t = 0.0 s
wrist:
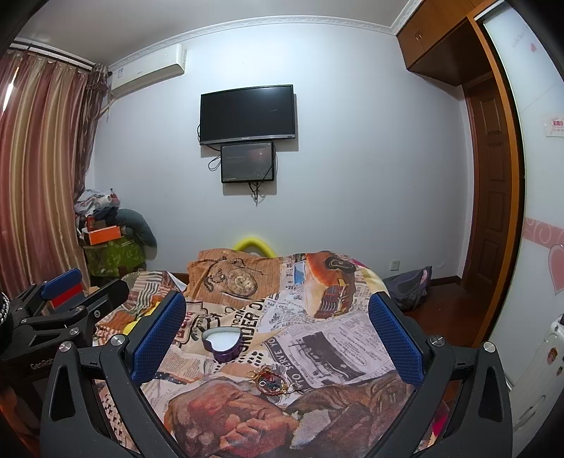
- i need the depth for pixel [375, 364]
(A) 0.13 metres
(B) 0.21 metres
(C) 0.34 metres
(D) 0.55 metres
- C
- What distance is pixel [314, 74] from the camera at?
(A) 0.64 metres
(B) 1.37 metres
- B
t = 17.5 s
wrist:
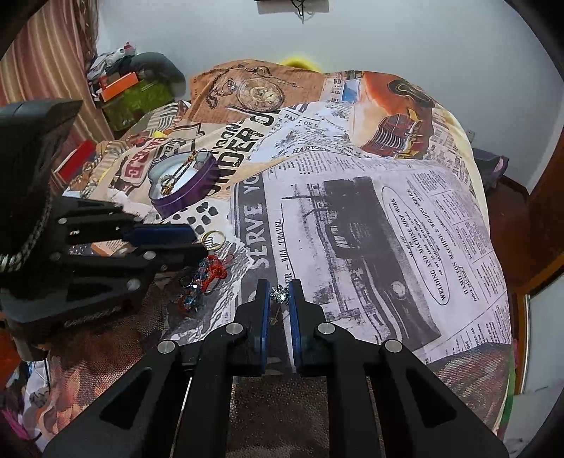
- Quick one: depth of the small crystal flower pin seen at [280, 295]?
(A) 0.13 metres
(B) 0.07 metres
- A
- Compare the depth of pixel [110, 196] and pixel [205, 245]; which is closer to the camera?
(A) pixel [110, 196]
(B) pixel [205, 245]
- B
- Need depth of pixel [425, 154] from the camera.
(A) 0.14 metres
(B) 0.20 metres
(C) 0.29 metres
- C
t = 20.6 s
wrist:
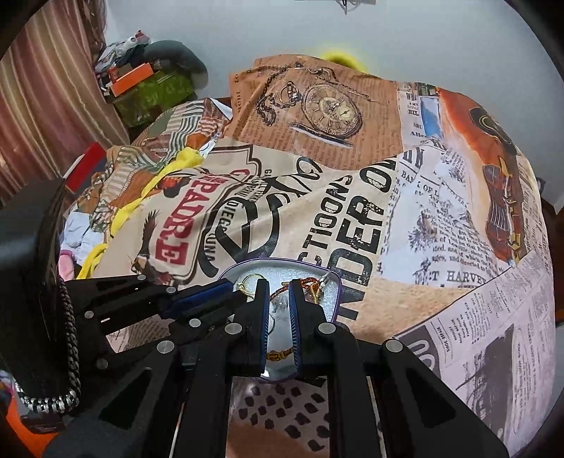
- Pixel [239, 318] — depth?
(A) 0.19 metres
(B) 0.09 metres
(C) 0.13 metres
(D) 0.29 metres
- B
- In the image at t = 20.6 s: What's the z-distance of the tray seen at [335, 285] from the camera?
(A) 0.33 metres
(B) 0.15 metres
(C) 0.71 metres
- B
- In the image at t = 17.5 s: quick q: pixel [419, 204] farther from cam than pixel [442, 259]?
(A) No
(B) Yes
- B
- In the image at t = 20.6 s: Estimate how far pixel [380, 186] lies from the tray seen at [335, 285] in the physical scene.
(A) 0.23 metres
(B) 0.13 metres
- B
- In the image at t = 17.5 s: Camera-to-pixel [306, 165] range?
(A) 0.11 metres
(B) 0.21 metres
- B
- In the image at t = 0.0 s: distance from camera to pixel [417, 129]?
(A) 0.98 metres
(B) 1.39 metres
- B
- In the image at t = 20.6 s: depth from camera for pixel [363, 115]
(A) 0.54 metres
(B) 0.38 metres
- B
